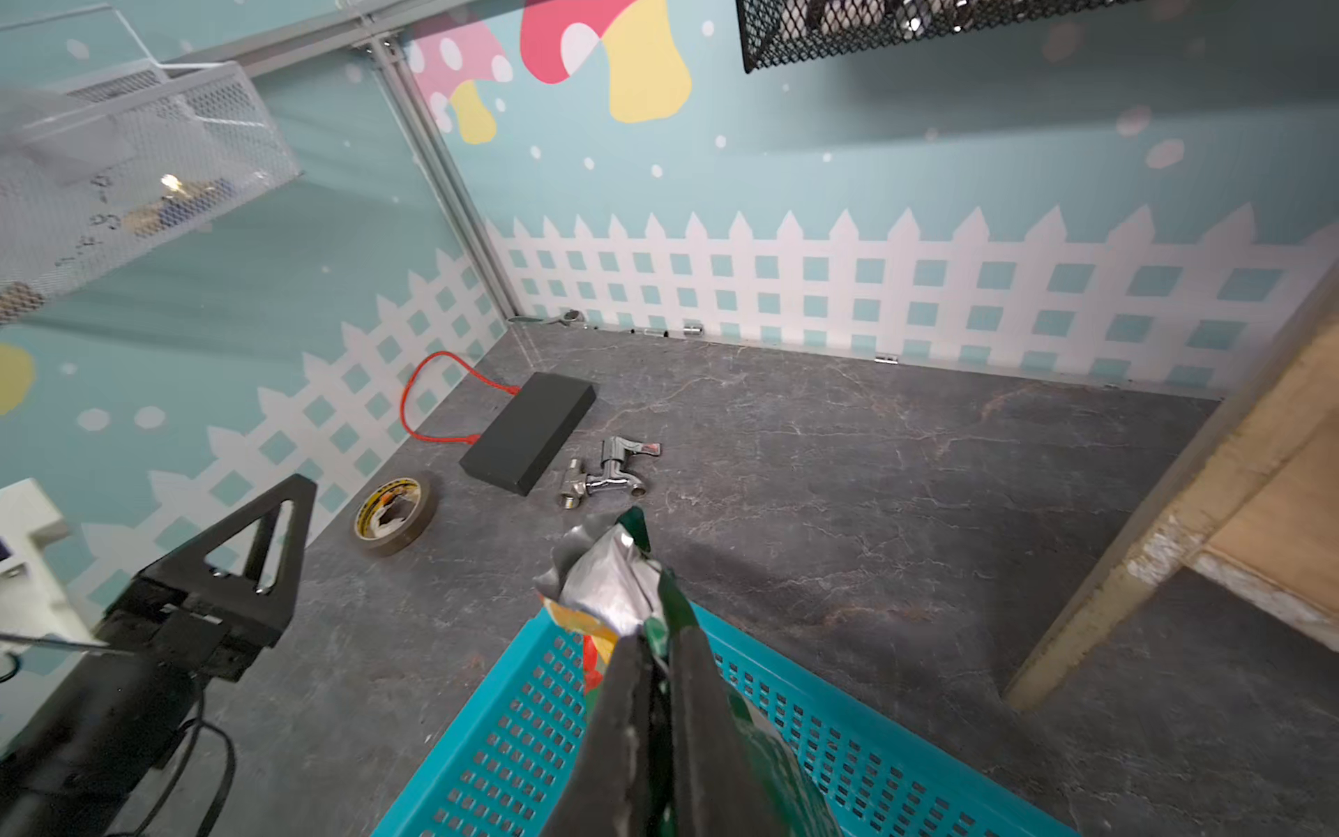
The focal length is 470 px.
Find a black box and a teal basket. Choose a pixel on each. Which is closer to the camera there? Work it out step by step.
Black box: pixel (509, 457), depth ~ 55.9 cm
Teal basket: pixel (485, 786), depth ~ 29.7 cm
Compare the depths: 29.7 < 55.9
Closer to the camera: teal basket
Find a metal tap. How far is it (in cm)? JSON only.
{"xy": [583, 483], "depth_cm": 51.1}
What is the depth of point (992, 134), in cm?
41.4
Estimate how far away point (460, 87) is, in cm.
61.1
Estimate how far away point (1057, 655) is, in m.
0.26
